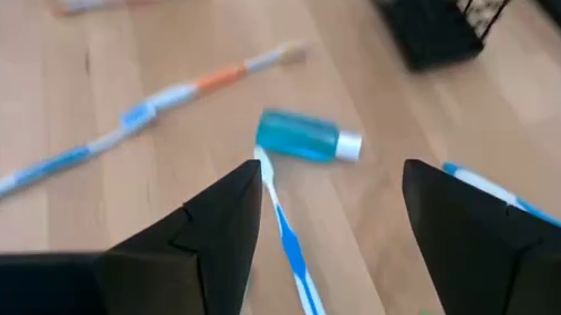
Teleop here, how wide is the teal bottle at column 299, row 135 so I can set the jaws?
1.4 in

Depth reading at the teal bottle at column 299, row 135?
12.1 in

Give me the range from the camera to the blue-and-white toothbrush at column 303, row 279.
10.7 in

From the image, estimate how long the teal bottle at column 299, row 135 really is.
3.5 in

